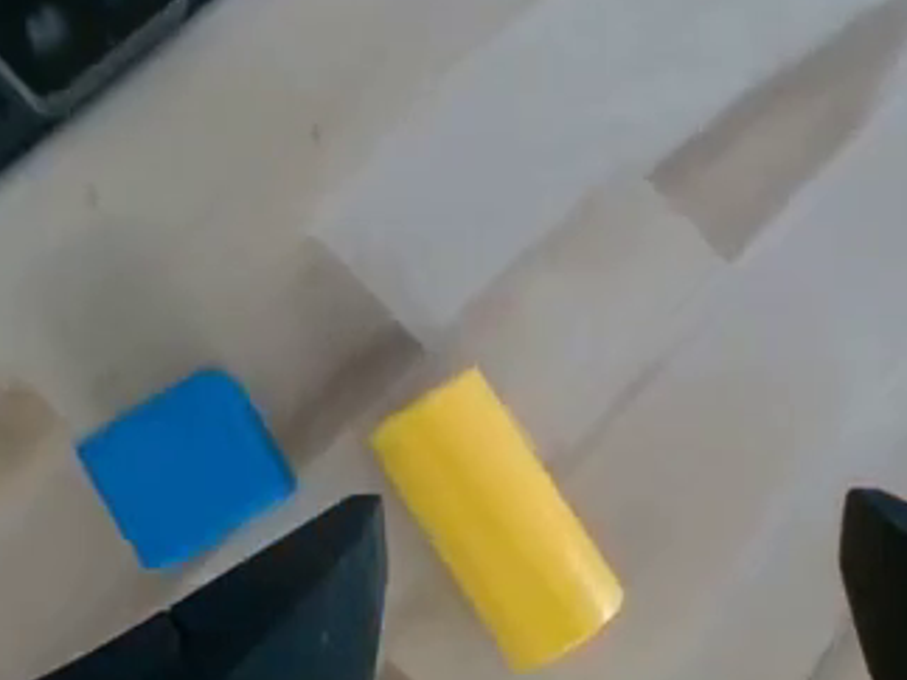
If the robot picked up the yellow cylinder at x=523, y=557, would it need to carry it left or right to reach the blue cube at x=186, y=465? left
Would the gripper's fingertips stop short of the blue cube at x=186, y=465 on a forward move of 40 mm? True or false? true
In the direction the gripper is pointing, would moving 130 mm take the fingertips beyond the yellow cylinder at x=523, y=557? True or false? true
